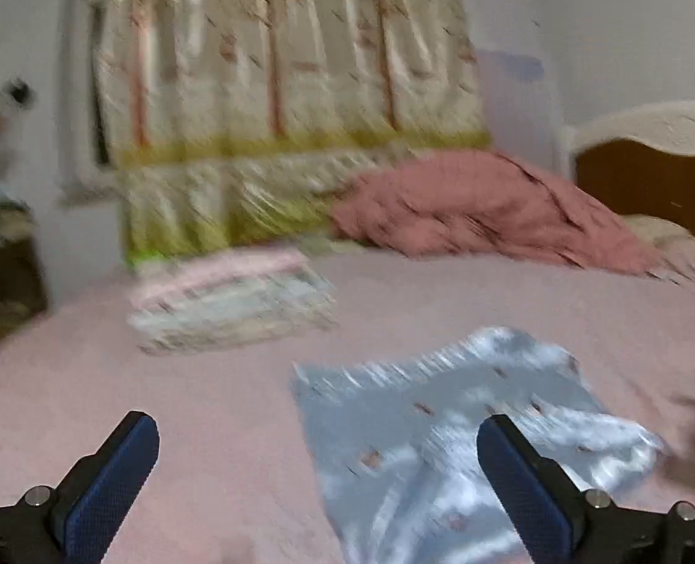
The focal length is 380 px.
From the lens, the pants seen at (446, 448) is about 27.9 cm away.
The range from the camera to pixel (500, 340) is 46.7 cm.
The depth of pixel (370, 293) is 75.8 cm.
Depth-wise, of pixel (412, 392) and pixel (434, 187), the nearer is pixel (412, 392).
In this image, the depth of pixel (468, 220) is roughly 107.9 cm.
The camera sees pixel (160, 121) at a depth of 109.1 cm.
A string stretched from the pants seen at (446, 448) to pixel (370, 293) would measure 49.3 cm.
The range from the camera to pixel (249, 377) is 44.4 cm.
